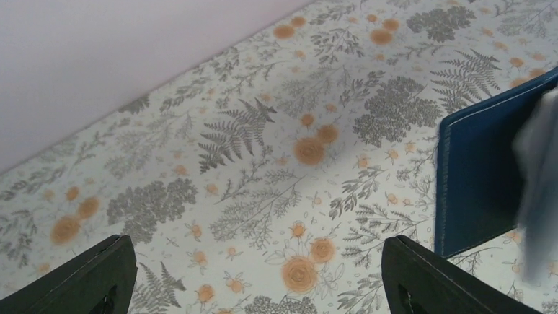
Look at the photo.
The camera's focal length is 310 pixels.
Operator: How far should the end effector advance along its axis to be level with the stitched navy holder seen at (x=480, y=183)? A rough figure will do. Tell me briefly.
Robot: 8 cm along the approach axis.
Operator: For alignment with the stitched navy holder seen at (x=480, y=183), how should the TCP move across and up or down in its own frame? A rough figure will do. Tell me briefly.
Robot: Move the gripper 13 cm right and 3 cm down.
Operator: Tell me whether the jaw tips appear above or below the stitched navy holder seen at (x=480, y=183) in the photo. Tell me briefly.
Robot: In the photo, the jaw tips are below the stitched navy holder seen at (x=480, y=183).
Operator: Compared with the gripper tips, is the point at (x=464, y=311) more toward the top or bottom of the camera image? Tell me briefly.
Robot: The point at (x=464, y=311) is nearer the bottom of the camera image than the gripper tips.
